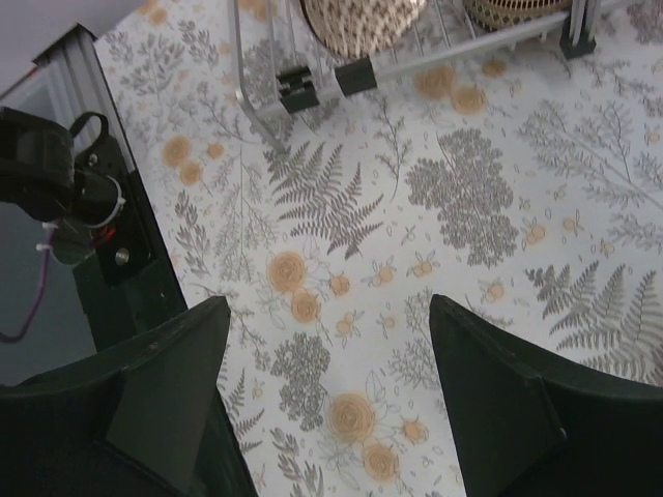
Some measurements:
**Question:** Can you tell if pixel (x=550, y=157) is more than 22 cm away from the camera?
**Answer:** yes

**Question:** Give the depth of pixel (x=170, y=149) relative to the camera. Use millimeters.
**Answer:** 486 mm

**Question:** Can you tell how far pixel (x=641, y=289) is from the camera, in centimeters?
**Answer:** 30.3 cm

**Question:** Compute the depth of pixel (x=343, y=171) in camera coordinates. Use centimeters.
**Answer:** 40.6 cm

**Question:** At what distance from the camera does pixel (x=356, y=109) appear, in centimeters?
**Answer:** 41.8 cm

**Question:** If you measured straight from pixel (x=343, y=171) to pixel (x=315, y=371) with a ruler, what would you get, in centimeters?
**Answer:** 19.4 cm

